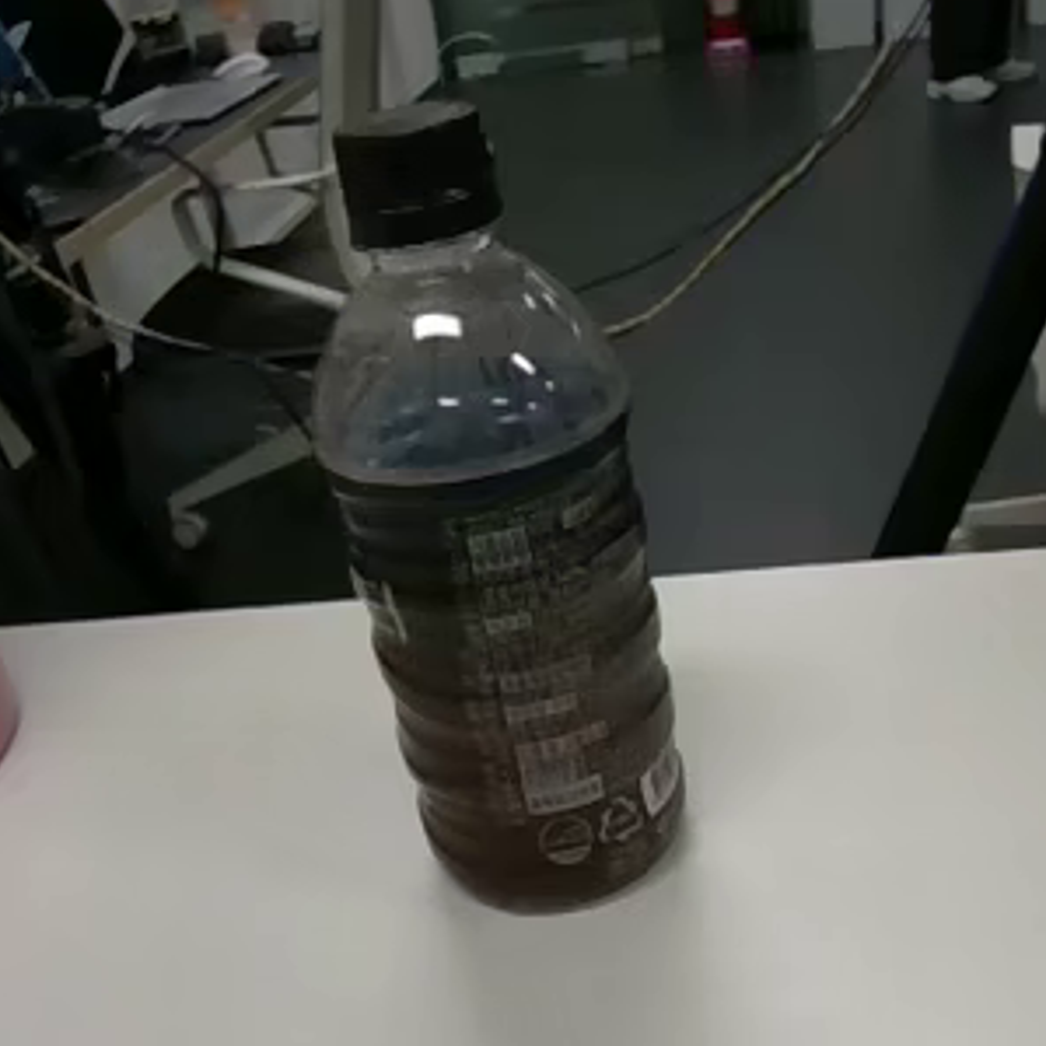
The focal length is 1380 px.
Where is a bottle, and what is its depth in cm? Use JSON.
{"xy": [474, 456], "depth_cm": 27.3}
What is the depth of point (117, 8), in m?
2.685
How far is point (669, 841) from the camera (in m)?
0.355
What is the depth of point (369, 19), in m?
2.120
